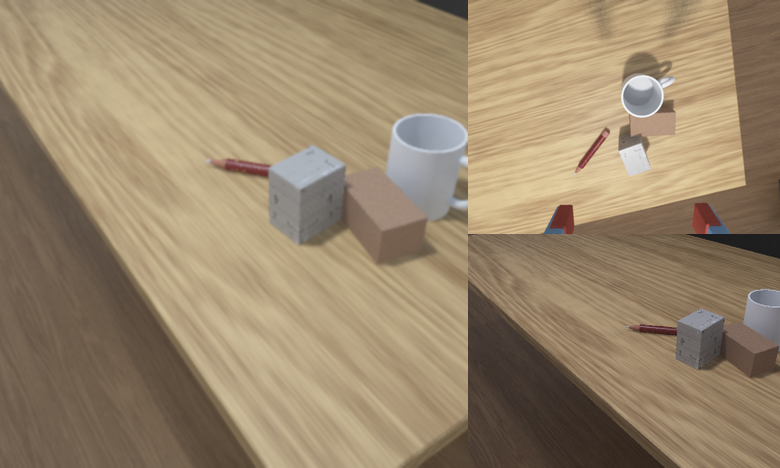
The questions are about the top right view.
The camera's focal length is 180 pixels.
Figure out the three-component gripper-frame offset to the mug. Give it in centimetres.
Right: 4.6 centimetres, up: 4.3 centimetres, forward: 31.7 centimetres
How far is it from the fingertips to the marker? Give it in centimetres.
33.0 centimetres
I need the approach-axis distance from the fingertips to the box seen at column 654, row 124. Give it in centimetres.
27.3 centimetres
